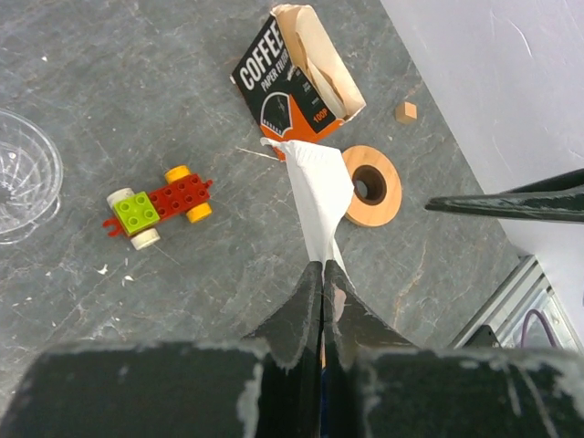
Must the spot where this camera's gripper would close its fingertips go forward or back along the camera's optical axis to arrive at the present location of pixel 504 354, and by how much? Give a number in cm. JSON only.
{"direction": "back", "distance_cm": 11.7}

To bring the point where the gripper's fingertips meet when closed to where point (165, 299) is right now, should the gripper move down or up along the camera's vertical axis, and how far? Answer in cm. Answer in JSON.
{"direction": "down", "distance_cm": 6.8}

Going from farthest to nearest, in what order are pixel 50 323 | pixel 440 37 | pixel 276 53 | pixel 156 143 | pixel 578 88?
1. pixel 440 37
2. pixel 578 88
3. pixel 156 143
4. pixel 276 53
5. pixel 50 323

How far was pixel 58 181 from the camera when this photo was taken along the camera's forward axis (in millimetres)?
420

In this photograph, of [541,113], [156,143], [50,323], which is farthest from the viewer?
[541,113]

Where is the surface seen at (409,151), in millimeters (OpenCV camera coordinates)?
(198, -113, 647)

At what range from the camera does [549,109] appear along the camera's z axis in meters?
0.595

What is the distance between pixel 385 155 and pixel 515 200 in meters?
0.508

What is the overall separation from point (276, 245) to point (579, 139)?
505 millimetres

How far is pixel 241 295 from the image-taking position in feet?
1.557

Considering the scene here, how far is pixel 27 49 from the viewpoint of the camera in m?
0.435

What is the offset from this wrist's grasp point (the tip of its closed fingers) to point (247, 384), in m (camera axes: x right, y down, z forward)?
(-0.016, -0.006, -0.116)

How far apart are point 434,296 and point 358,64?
394mm

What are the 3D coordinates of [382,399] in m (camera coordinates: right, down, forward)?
(0.007, 0.014, 0.031)

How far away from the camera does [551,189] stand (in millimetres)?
145

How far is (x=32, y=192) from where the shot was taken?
40.9 cm

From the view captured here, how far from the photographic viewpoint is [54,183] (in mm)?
418

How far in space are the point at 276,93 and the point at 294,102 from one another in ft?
0.104

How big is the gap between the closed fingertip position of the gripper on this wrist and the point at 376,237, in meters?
0.444

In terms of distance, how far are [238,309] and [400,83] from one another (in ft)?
1.541

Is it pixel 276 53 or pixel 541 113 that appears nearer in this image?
pixel 276 53

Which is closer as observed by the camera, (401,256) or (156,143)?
(156,143)

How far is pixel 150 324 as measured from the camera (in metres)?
0.427

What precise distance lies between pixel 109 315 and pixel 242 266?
0.147 metres

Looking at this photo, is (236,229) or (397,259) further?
(397,259)

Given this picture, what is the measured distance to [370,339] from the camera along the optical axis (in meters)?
0.077

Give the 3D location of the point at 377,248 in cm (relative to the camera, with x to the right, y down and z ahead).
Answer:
(12.7, 4.4, 57.5)
